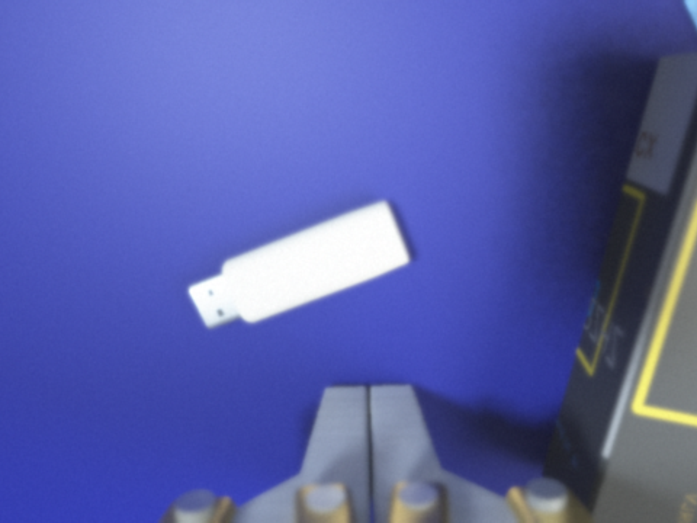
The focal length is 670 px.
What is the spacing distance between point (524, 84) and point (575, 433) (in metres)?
0.05

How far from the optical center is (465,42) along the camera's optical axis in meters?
0.10

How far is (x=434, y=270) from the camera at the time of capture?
0.11m

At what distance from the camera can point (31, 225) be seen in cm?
11.5

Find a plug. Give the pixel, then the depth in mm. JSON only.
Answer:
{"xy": [302, 268], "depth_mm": 105}

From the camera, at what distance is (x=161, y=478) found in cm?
12.5

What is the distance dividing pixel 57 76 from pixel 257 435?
6.8cm

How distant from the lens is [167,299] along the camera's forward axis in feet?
0.38

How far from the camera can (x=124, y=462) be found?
125mm

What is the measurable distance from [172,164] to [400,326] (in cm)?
4.6

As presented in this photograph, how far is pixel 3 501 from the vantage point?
130mm

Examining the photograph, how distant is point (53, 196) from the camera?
11.3cm

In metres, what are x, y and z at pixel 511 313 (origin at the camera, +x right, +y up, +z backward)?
(0.027, -0.009, -0.110)

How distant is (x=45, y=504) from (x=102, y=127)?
0.07 meters

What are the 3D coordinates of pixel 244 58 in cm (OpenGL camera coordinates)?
(-1.6, 3.1, -10.5)
